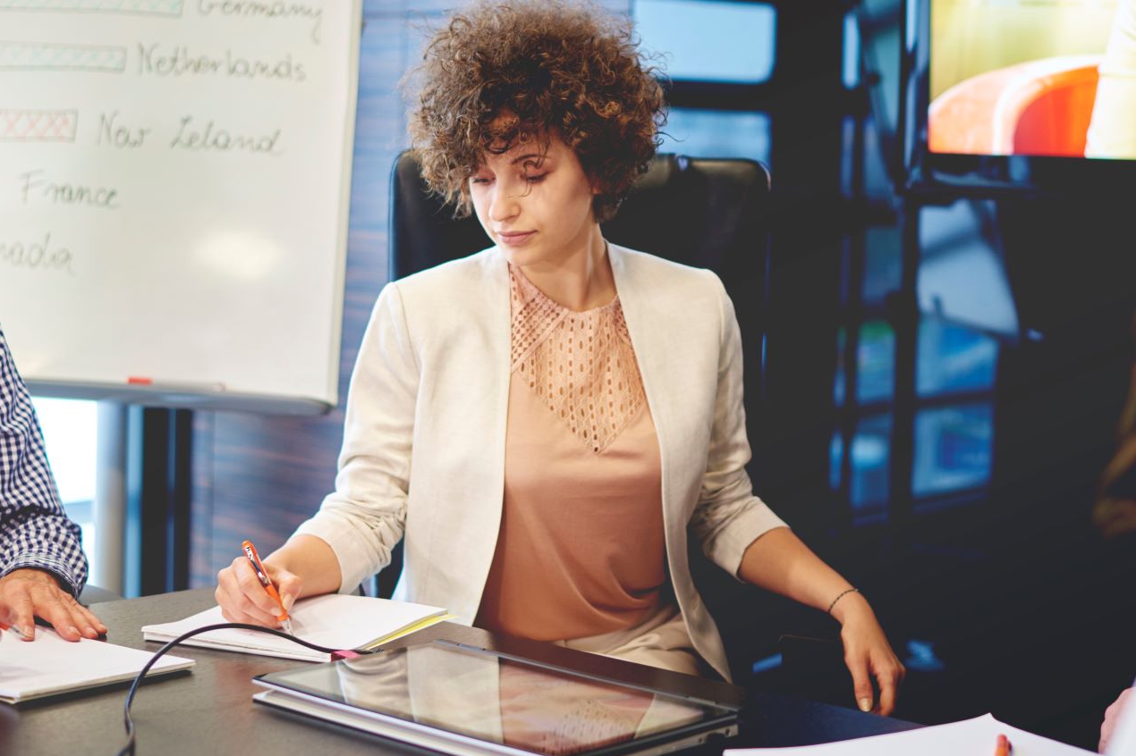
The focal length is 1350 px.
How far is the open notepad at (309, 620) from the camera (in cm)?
135.6
